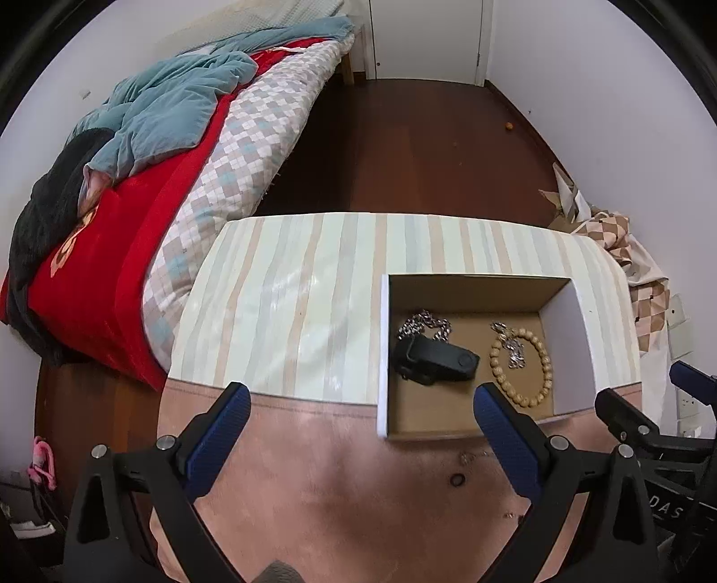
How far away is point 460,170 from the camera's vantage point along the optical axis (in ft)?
3.285

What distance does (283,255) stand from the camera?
0.310 m

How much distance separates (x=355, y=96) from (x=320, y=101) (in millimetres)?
230

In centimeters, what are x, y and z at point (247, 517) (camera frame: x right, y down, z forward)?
(-10.8, 20.3, 18.5)

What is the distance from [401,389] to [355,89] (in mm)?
2016

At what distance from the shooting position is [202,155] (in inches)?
15.13

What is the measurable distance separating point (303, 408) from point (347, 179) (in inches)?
38.10

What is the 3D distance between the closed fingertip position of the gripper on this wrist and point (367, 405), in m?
0.116

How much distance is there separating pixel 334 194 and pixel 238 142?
572 mm

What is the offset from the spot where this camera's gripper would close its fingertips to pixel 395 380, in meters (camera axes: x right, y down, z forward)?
(0.031, 0.033, 0.109)

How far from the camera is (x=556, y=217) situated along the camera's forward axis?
0.640 meters

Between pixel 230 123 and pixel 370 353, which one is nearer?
pixel 370 353

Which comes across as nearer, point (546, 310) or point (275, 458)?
point (275, 458)

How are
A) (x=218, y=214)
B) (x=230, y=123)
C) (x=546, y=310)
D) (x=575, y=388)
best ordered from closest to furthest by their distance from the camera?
(x=575, y=388) → (x=546, y=310) → (x=218, y=214) → (x=230, y=123)

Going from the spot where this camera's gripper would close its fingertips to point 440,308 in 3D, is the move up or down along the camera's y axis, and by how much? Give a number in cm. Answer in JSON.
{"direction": "up", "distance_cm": 3.1}

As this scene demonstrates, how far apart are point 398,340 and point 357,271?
0.290 ft

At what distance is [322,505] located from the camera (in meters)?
0.193

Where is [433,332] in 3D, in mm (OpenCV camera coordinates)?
(70, 27, 256)

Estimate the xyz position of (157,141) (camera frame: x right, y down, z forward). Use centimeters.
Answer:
(-40.9, -32.6, 36.3)

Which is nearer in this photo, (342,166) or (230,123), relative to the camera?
(230,123)

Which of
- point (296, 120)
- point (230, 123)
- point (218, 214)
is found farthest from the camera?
point (296, 120)

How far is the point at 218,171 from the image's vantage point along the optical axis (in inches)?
14.87

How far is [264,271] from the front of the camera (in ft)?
0.993

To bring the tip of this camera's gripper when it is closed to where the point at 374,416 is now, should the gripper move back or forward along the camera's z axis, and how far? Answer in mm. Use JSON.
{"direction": "forward", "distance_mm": 96}

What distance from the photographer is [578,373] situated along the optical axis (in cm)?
17.7

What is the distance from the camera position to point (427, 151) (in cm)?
107.1

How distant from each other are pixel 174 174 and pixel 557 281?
548 mm
